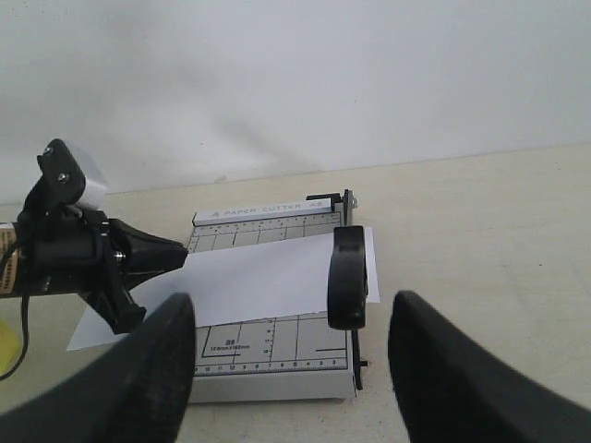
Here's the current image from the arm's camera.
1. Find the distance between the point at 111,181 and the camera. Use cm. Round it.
71 centimeters
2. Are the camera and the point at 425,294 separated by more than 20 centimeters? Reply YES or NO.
YES
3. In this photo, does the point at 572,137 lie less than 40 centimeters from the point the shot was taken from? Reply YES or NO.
NO
